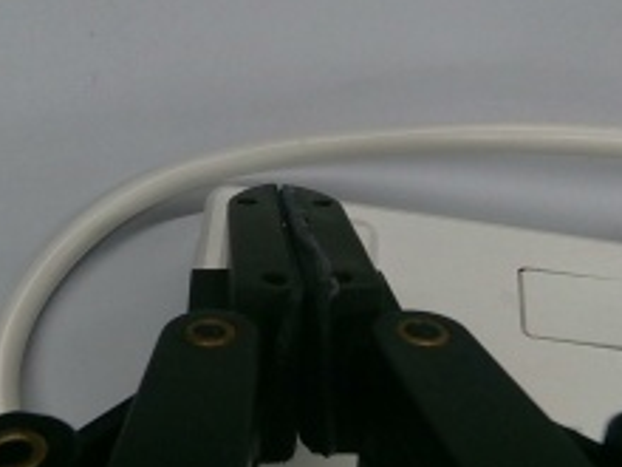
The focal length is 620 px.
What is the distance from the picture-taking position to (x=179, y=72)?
158 millimetres

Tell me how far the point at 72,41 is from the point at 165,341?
0.376 ft

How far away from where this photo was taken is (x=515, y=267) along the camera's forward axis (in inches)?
4.96

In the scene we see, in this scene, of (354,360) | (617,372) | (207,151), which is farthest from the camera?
(207,151)

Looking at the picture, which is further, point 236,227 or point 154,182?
point 154,182

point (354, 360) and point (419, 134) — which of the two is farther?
point (419, 134)

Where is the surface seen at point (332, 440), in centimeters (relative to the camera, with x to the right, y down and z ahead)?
(0.3, 2.8, 8.3)

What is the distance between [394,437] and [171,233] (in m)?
0.08

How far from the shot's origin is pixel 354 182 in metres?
0.16

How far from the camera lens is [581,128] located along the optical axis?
137mm

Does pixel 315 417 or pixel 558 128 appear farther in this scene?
pixel 558 128

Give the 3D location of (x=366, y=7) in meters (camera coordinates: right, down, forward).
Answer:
(0.015, -0.065, 0.178)

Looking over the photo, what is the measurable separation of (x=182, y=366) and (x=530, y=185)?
0.12m

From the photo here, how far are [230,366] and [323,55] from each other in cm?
11.9

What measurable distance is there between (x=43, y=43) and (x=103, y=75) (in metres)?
0.02

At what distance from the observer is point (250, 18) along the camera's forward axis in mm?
169

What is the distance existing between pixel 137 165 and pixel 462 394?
0.340 ft

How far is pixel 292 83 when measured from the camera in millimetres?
164

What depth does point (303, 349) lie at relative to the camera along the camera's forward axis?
0.283ft

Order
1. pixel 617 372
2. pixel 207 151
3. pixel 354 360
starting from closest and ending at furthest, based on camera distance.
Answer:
pixel 354 360 < pixel 617 372 < pixel 207 151

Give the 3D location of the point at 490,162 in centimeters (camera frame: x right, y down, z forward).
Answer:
(4.5, -1.8, 16.5)

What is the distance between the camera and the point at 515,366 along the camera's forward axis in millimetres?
118

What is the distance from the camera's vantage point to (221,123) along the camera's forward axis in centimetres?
15.5
